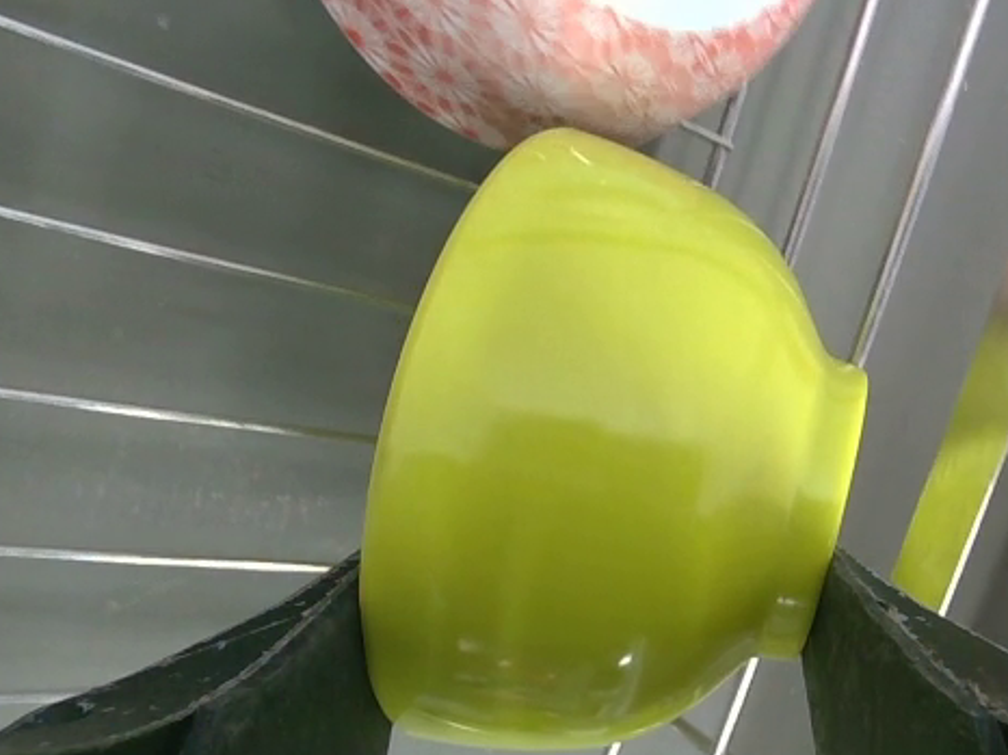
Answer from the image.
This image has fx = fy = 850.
Compared to 100 millimetres, is the lime green bowl at (606, 518) wider?
no
What's the straight distance from the dish rack at (130, 431) over to the lime green bowl at (606, 518)?
About 127 millimetres apart.
I need to know which is nearer the camera, the lime green bowl at (606, 518) or the pink patterned bowl at (563, 7).
The lime green bowl is nearer.
The dish rack at (130, 431) — depth?
About 182 millimetres.
